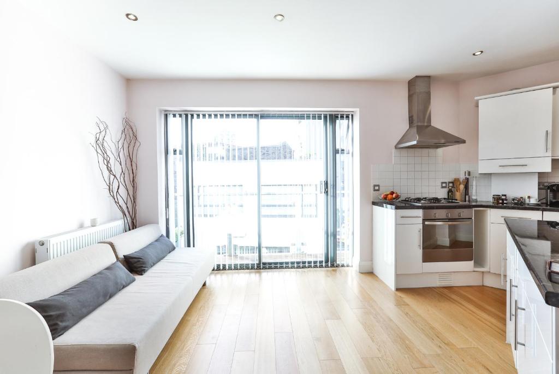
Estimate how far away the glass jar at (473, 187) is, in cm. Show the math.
Opposite edges: (473, 176), (473, 202)
Actual size ≈ 34.5 cm
Size in pixels = 202 - 176 = 26 px
Focal length ≈ 290 px
Distance = focal length × actual size / size in pixels = 290 × 34.5 / 26 = 384.8 cm
